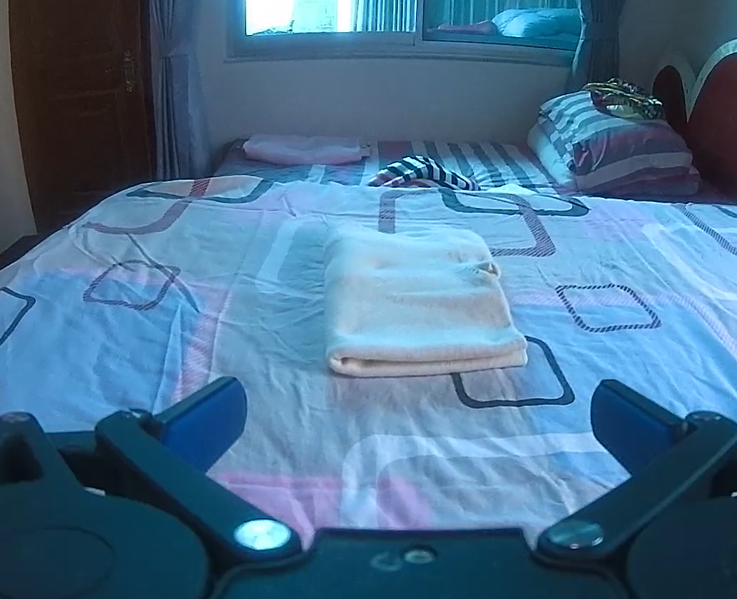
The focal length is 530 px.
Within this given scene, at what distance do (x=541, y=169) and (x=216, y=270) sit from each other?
1652mm

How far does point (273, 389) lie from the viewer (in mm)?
457

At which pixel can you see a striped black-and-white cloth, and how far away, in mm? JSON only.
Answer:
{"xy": [426, 171], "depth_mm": 1389}

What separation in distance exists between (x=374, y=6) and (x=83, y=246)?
6.820 feet

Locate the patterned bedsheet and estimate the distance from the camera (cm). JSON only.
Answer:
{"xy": [683, 314], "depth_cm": 56.6}

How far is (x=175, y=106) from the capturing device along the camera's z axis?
217.4 centimetres

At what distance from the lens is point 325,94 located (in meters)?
2.289

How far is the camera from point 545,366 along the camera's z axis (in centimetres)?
49.2

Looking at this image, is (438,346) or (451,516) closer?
(451,516)

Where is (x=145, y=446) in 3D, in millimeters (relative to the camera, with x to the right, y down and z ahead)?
(-40, 27, 87)

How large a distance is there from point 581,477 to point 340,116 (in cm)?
221.6

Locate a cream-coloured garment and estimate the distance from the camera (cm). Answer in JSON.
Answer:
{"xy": [416, 305], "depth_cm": 54.1}

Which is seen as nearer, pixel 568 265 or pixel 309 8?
pixel 568 265

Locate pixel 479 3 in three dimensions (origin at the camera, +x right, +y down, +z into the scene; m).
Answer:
(0.522, -1.449, 2.284)

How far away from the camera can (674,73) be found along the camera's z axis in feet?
6.399

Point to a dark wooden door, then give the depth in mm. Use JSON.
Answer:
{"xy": [76, 22], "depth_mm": 2054}

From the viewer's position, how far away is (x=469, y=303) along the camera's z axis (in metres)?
0.540

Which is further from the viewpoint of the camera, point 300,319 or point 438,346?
point 300,319

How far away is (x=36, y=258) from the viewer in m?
0.629

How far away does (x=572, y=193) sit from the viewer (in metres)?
1.752

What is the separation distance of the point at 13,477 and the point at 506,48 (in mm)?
2522
